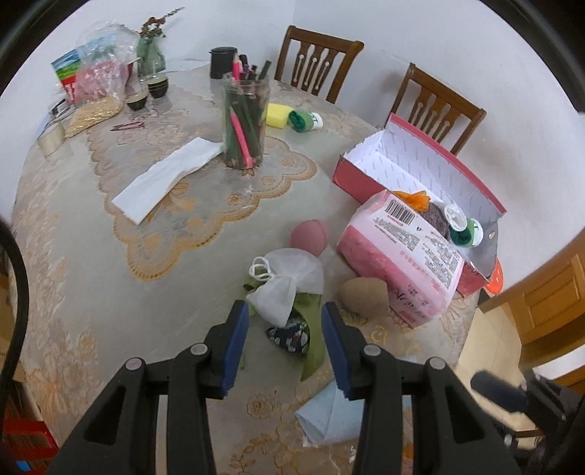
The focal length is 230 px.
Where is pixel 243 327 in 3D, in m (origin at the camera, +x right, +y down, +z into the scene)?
(-0.019, 0.038, 0.104)

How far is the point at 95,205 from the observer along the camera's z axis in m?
0.246

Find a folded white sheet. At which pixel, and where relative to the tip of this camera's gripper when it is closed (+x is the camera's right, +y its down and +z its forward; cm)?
(168,175), offset (-15.4, -13.4, 13.2)

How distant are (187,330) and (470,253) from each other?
430mm

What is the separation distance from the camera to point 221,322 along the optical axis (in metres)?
0.201

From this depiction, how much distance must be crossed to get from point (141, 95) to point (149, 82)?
6.2 centimetres

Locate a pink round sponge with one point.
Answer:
[309,238]

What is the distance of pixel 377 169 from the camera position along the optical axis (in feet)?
1.156

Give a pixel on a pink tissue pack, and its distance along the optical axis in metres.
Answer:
(399,249), 0.201 metres

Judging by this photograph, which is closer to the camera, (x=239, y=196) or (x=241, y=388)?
(x=241, y=388)

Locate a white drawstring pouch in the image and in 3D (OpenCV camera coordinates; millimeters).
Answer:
[285, 281], at (2, 28, 189)

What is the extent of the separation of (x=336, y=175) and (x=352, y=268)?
140 mm

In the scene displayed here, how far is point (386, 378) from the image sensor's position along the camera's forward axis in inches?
2.37

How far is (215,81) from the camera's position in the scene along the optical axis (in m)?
0.516

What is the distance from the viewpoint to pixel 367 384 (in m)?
0.062

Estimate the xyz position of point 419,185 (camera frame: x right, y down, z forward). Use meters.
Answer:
(0.257, -0.119, 0.351)

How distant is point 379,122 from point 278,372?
128.3 cm

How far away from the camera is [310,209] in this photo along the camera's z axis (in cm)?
28.6

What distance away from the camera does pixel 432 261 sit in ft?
0.641

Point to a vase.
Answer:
(148, 55)

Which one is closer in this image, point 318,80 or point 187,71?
point 187,71

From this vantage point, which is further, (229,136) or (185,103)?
(185,103)

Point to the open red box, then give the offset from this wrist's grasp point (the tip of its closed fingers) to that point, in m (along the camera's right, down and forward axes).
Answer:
(421,172), offset (0.262, -0.181, 0.217)
